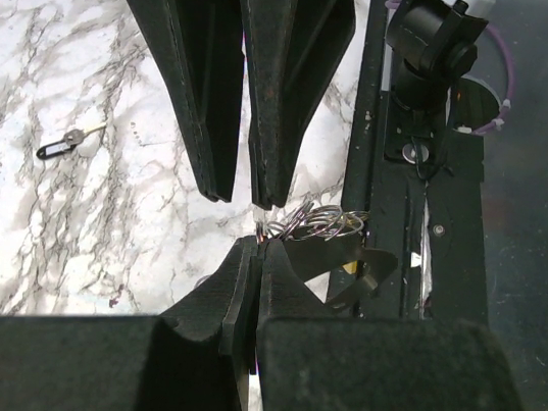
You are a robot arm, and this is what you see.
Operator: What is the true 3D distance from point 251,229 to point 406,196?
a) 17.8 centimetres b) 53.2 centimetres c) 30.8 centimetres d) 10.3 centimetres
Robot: a
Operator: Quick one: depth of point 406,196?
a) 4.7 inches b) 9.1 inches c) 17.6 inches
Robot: c
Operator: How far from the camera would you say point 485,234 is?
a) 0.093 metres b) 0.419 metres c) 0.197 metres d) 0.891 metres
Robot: b
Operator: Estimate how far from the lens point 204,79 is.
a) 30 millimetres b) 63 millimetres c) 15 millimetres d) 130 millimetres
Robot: d
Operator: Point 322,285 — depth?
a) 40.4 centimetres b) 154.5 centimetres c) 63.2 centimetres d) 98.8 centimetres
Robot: a
